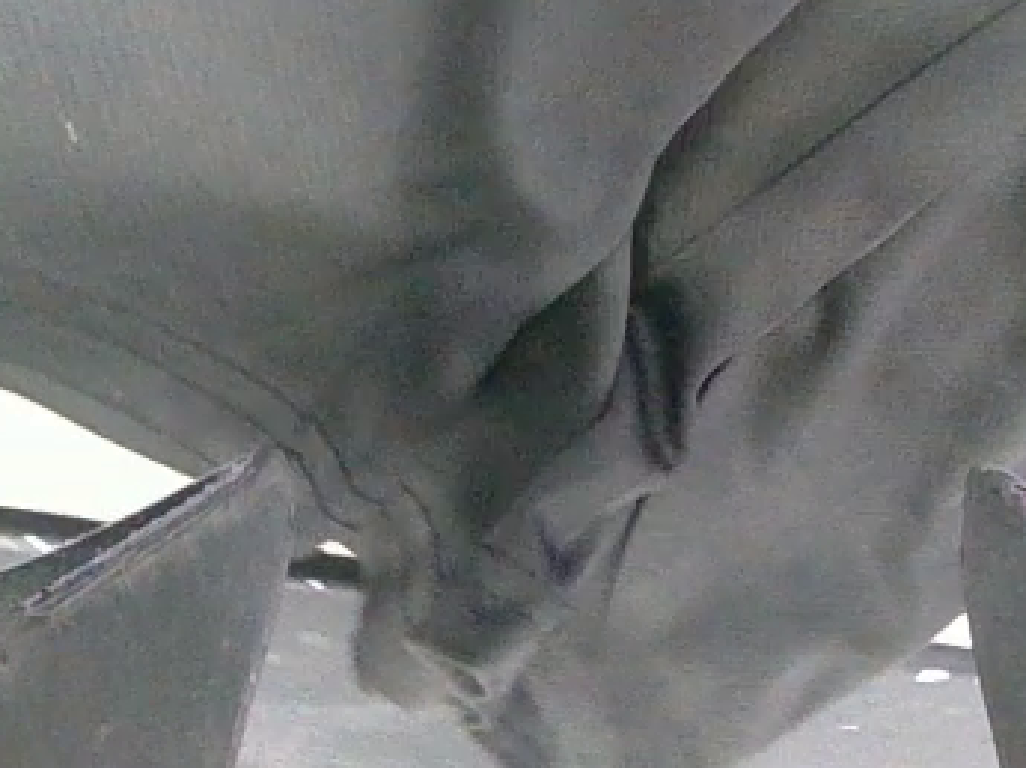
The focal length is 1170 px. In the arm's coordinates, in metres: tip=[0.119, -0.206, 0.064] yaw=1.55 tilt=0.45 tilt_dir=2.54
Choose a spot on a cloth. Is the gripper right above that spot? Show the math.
Cloth: at (661, 102)
Where the gripper would land: (553, 307)
Offset right in the picture ~ 0.019 m
Offset up in the picture ~ 0.031 m
Picture right, in the arm's axes = (cos(yaw), sin(yaw)) = (cos(1.55), sin(1.55)) = (0.021, 1.000)
Picture up, in the arm's axes = (-sin(yaw), cos(yaw)) = (-1.000, 0.021)
Move = offset right * picture right + offset up * picture up = 0.019 * (0.021, 1.000) + 0.031 * (-1.000, 0.021) = (-0.031, 0.020) m
New position = tip + move = (0.119, -0.206) + (-0.031, 0.020) = (0.088, -0.186) m
Length of the move = sqrt((-0.031)**2 + 0.020**2) = 0.037 m
Lined up (within 0.02 m)? 0.037 >= 0.02, so no
